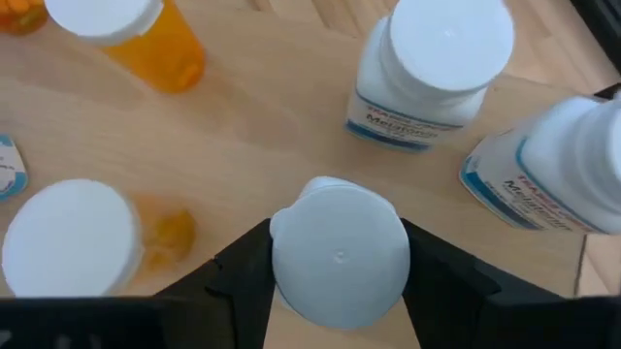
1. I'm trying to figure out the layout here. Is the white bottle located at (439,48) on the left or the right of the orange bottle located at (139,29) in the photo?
Right
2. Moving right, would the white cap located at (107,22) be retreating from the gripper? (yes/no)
No
